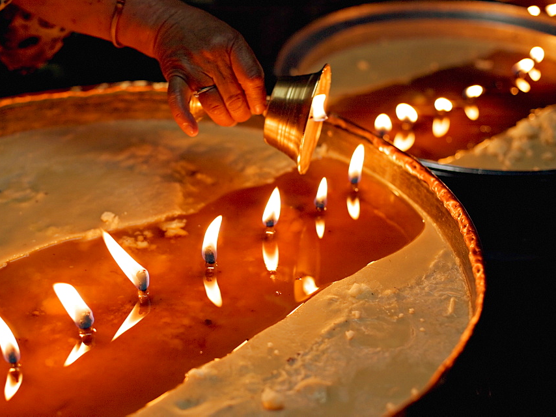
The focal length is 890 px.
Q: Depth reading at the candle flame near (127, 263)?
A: 79.2cm
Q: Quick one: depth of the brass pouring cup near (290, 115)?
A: 85.5cm
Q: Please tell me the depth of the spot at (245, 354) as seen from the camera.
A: 73.5cm
